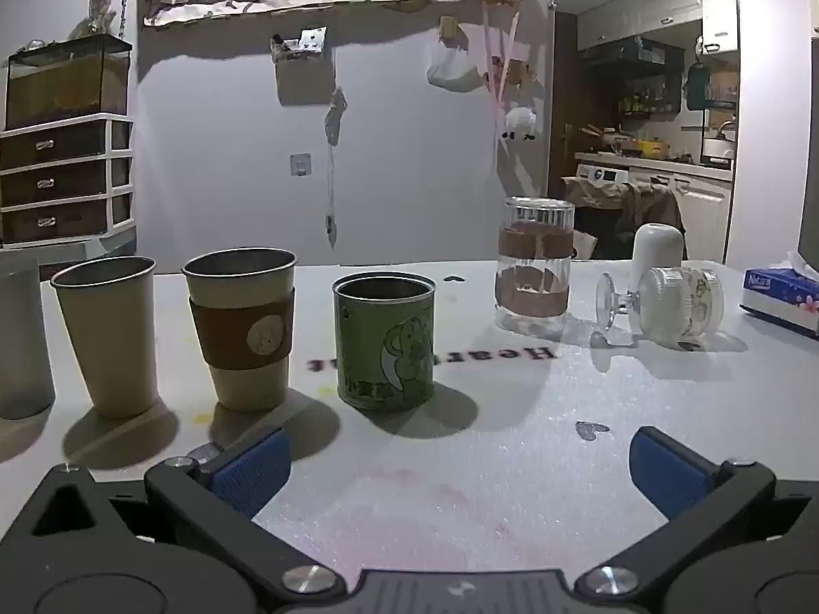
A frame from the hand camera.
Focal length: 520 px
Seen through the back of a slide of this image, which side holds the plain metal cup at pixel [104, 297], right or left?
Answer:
right
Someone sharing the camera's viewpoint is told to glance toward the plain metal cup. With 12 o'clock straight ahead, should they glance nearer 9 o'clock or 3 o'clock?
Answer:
9 o'clock
